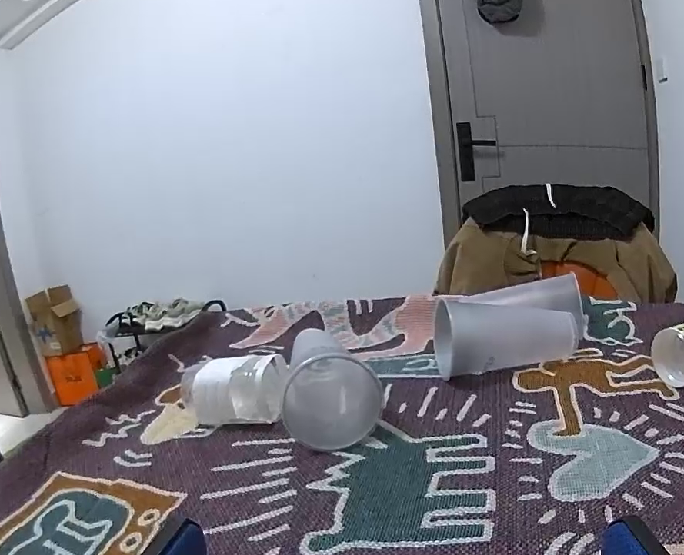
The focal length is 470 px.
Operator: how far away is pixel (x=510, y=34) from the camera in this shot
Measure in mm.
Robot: About 1600mm from the camera.
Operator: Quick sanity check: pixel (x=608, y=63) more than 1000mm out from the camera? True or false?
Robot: true
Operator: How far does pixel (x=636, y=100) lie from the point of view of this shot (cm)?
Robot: 151.9cm from the camera.
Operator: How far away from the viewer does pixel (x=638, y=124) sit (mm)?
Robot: Approximately 1541mm.
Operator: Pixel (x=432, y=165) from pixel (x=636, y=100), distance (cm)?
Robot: Roughly 87.3cm in a straight line.
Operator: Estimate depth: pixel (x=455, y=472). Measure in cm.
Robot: Depth: 32.6cm.
